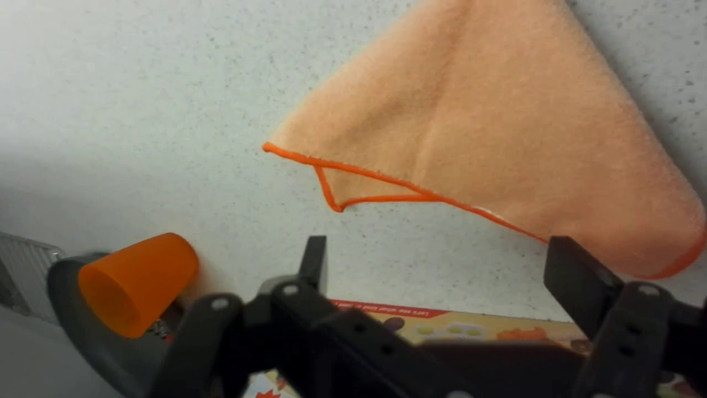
Query: Across the image, toward the orange hem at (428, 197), which way does the orange cup need to go? Left or right?
Result: right
Query: Would you say the orange cup is closer to the viewer than the towel at (477, 116), or farther from the viewer?
Result: farther
Query: The orange cup is the destination. Which way should the towel at (477, 116) be pushed: left or right?
Result: left
Query: Does the orange cup measure wider than 100 millimetres? Return a boolean.
Result: false
Query: On screen, must the towel at (477, 116) move down or up to reach the orange hem?
Result: down
Query: Starting at the orange cup in the picture, would you move down or up to reach the orange hem?
Result: up
